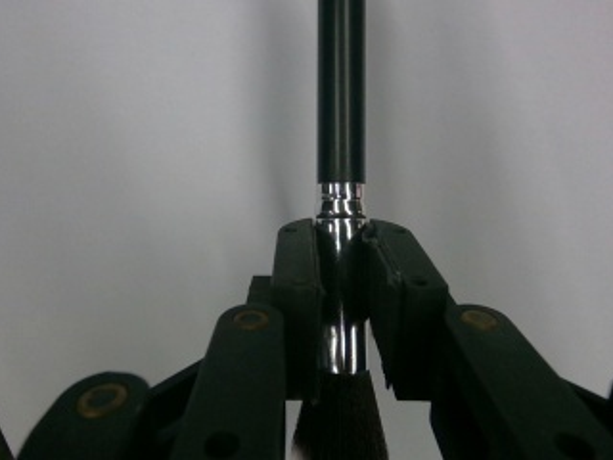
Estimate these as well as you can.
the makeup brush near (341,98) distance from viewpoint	85 millimeters.
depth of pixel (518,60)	143 millimeters.
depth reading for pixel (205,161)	140 millimeters.
